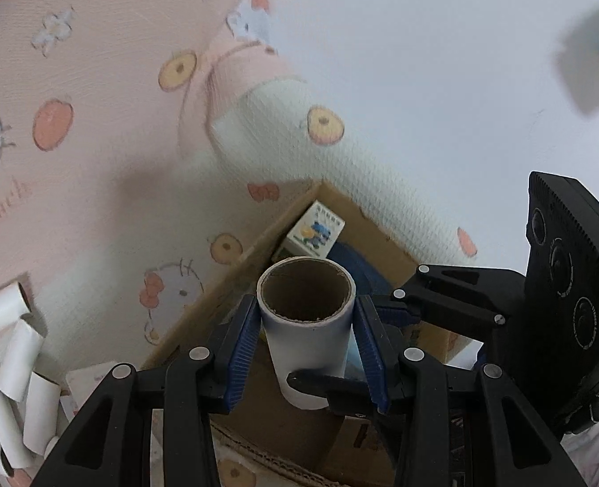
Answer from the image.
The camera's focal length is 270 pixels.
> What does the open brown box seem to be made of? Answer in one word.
Cardboard
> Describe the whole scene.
A black gripper with blue pads holds a hollow white tube above an open brown box that has a small printed box and some blue items inside. The box sits on pink and white fabric printed with cartoon cats and fruit. More white tubes lie at the left edge, and a plain pale surface is at the upper right.
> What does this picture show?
A black gripper is holding a white cardboard tube over an open cardboard box on a pink and white cat-print fabric.
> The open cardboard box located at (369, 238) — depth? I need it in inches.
~13.7 in
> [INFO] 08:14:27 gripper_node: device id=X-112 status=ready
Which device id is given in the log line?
The device id is X-112.
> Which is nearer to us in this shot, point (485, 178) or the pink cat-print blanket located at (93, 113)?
the pink cat-print blanket located at (93, 113)
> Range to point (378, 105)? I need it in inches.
~14.4 in
